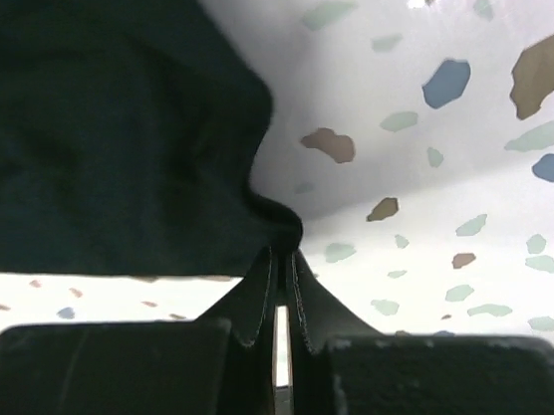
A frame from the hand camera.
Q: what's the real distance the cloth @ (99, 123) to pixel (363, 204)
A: 0.102 meters
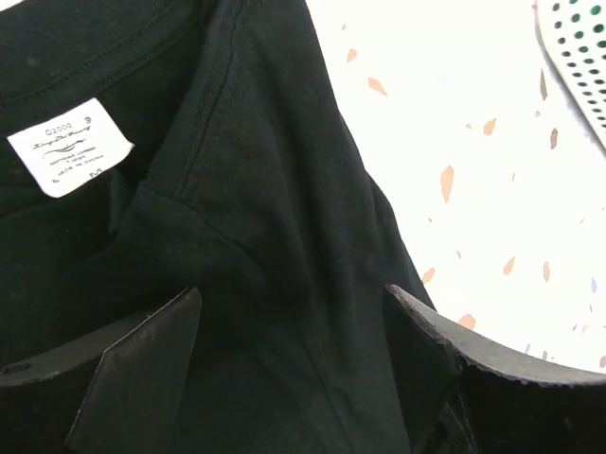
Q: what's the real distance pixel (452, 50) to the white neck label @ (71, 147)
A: 0.213 meters
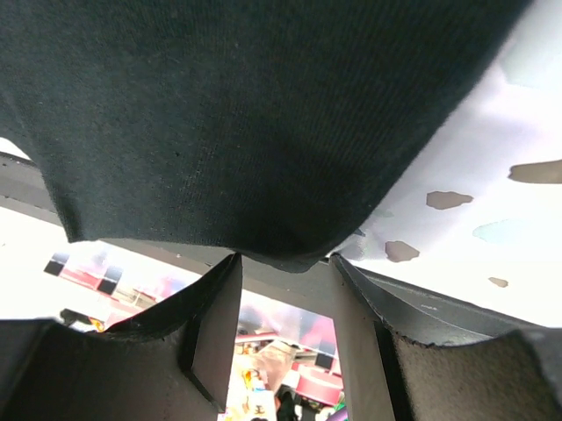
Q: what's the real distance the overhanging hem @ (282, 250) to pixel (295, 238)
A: 0.008 meters
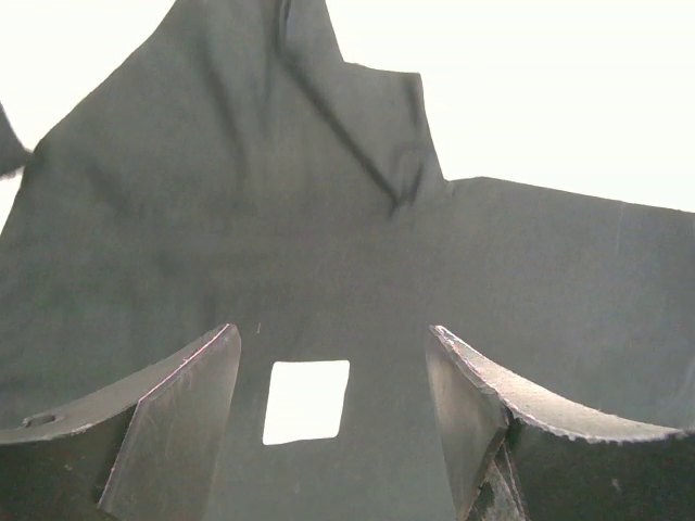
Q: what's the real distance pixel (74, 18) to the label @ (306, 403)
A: 0.229 meters
